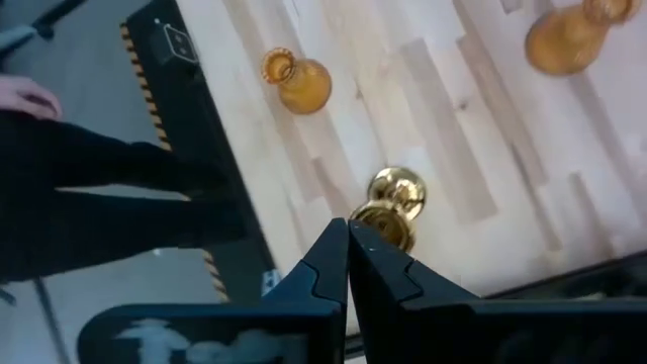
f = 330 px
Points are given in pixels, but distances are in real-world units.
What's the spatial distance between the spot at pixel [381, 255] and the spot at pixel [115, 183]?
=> 1056 millimeters
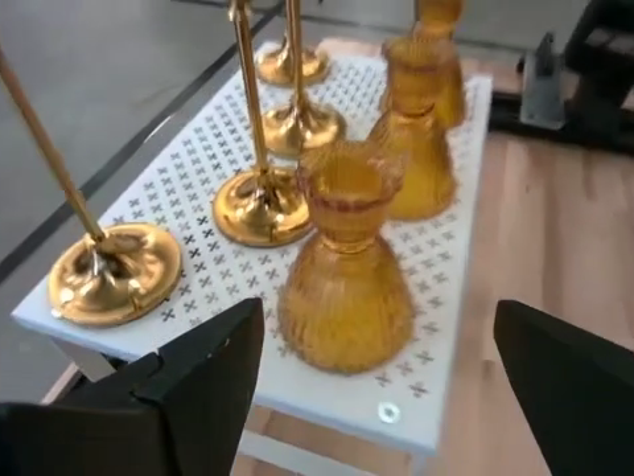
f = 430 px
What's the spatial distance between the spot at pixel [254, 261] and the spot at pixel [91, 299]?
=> 79 millimeters
